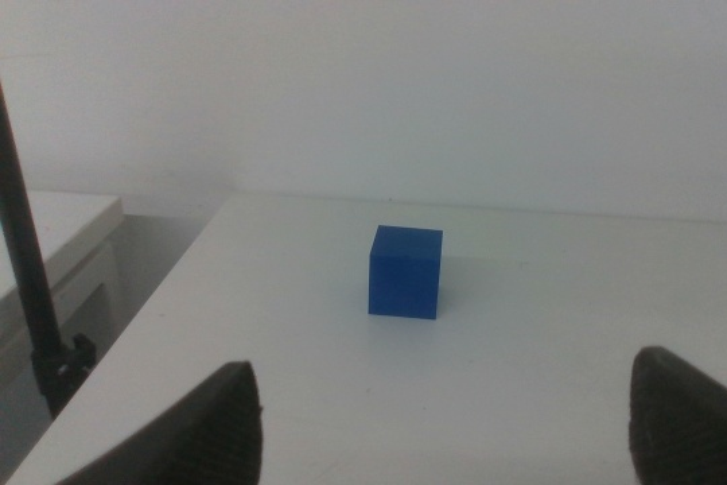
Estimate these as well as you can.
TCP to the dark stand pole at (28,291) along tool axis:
29.3 centimeters.
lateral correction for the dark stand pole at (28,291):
Left.
